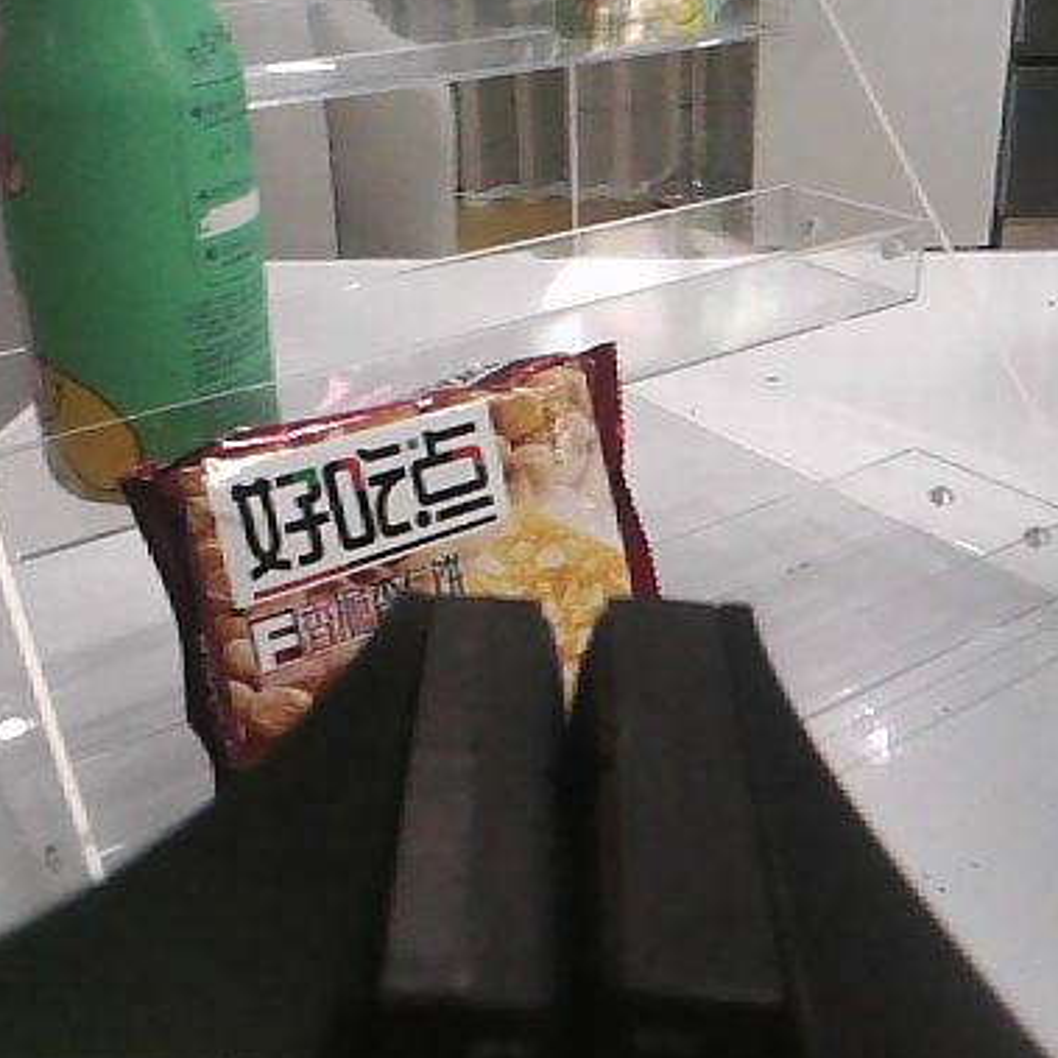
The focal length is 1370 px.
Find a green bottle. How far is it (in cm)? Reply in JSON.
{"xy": [115, 76], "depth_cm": 33.4}
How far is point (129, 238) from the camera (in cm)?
34.8
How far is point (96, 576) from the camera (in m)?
0.542
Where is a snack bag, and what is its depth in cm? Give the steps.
Location: (481, 487)
Edges: (178, 618), (630, 504)
Size in the image = sqrt((630 - 178)^2 + (618 - 504)^2) = 466 px
Actual size ≈ 13.2 cm
Distance = focal length * actual size / size in the image = 1370 * 13.2 / 466 = 38.8 cm
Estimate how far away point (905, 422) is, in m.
0.657
